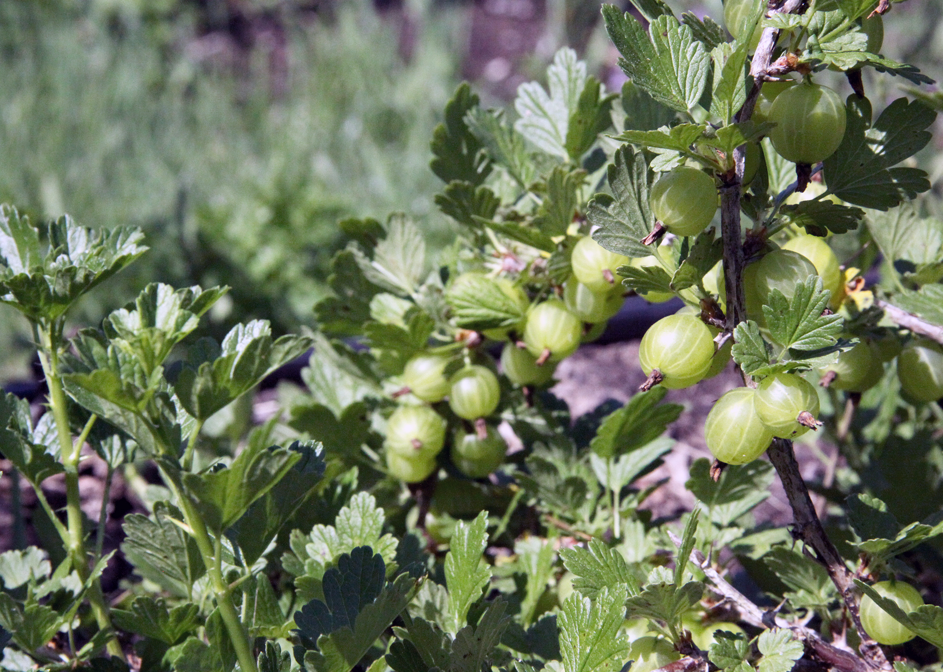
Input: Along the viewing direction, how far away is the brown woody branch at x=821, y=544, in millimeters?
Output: 295 millimeters
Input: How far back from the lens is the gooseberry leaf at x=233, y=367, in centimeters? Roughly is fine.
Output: 27 centimeters
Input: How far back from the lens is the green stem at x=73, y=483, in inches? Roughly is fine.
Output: 12 inches
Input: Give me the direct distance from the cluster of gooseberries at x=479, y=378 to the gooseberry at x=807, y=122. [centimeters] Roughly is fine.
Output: 13 centimeters
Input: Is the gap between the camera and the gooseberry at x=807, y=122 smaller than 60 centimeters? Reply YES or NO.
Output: YES
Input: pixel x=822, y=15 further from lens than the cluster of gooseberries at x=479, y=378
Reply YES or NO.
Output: NO
